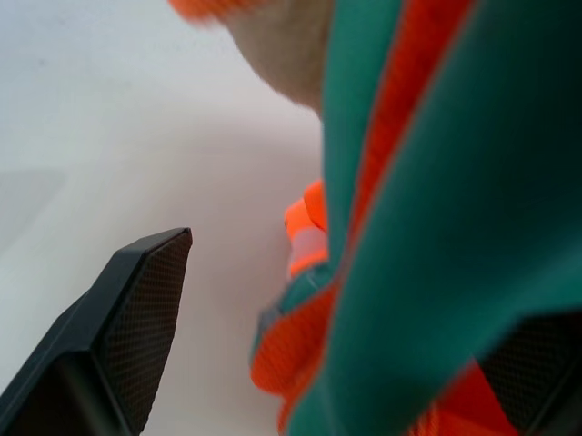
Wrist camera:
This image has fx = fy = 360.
* **the spot at (x=133, y=417) range from camera:** 67 mm
* **viewer distance to the spot at (x=123, y=330):** 63 mm
* **the spot at (x=105, y=331) observed depth:** 59 mm
* **distance camera to the spot at (x=565, y=421):** 63 mm
* **distance from camera to the spot at (x=152, y=353):** 73 mm
* **the spot at (x=146, y=395) z distance from camera:** 71 mm
* **range to the spot at (x=110, y=405):** 61 mm
